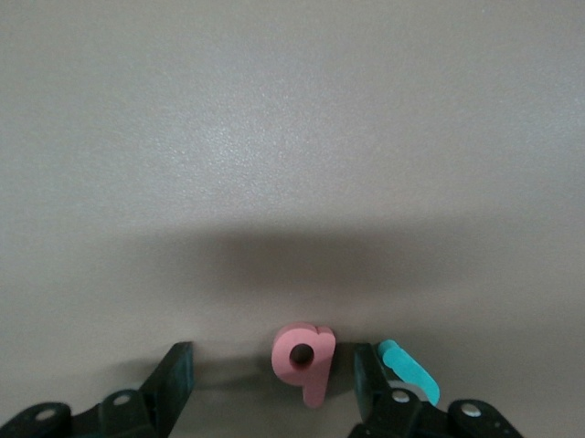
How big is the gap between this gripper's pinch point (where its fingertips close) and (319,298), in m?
0.038

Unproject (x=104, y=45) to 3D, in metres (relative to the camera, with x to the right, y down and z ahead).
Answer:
(-0.077, -0.072, 0.141)

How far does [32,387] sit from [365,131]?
0.579ft

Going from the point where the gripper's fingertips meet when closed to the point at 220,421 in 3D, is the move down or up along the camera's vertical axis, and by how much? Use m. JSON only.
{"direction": "down", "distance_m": 0.024}

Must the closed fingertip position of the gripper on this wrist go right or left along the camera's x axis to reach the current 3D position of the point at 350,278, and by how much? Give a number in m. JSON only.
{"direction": "right", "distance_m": 0.034}

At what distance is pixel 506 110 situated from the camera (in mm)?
152

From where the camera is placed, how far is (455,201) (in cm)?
15.3

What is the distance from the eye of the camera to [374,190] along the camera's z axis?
5.93 inches

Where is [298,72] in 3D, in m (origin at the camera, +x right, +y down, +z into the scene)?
(0.001, -0.062, 0.146)

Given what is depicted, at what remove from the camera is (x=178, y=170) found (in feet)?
0.479

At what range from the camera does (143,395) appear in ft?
0.378

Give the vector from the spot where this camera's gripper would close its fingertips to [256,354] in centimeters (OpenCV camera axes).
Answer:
(-0.6, -0.5, -1.2)

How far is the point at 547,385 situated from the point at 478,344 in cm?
3.8

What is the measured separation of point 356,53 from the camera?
14.7cm

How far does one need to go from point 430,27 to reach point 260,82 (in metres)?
0.075

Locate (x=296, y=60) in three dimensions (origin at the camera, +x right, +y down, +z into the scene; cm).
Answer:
(0.1, -6.7, 14.6)

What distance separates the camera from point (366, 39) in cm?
14.7

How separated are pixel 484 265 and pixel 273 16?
0.139 meters

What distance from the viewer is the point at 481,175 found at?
0.501ft

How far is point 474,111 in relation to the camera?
15.1 centimetres

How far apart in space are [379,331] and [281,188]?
7.6cm

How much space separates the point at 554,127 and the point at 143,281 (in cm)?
18.9
